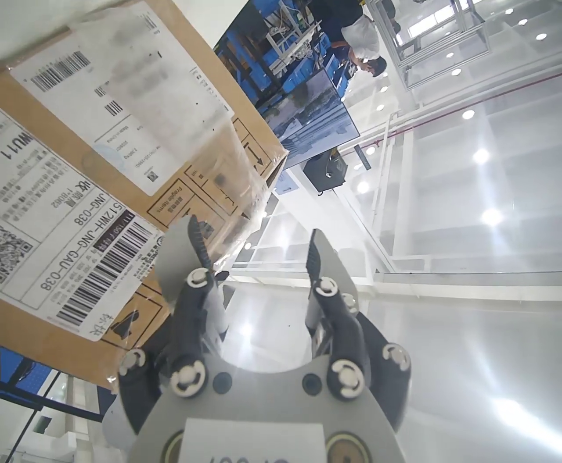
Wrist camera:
<question>How far is the labelled side wall at column 88, row 219 from where the picture was taken, in cm? Roughly is fine. Answer in JSON.</question>
<answer>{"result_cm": 12}</answer>
<question>How far is the point at column 340, row 170 from where the picture was taken, in cm? Roughly is fine. Answer in JSON.</question>
<answer>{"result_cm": 391}</answer>
<question>How far is the point at column 375, row 52 from where the picture was taken, in cm? Roughly is fine. Answer in JSON.</question>
<answer>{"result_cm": 255}</answer>
